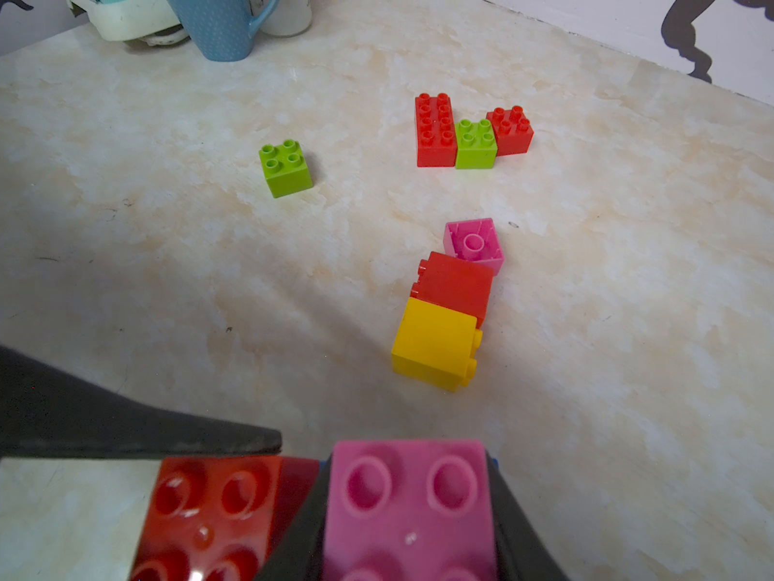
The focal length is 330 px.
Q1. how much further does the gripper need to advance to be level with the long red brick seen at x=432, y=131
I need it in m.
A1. 0.230 metres.

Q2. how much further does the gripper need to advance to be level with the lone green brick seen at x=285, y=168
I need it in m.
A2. 0.189 metres.

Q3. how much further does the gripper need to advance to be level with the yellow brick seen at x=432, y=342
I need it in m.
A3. 0.075 metres.

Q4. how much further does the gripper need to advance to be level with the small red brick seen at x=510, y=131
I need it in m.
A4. 0.231 metres.

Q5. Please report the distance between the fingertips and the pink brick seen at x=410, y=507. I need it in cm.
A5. 3.1 centimetres.

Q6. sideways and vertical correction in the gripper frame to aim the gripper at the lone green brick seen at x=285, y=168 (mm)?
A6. Left by 95 millimetres and up by 48 millimetres.

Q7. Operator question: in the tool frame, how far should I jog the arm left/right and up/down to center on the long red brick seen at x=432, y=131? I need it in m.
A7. Right by 0.017 metres and up by 0.069 metres.

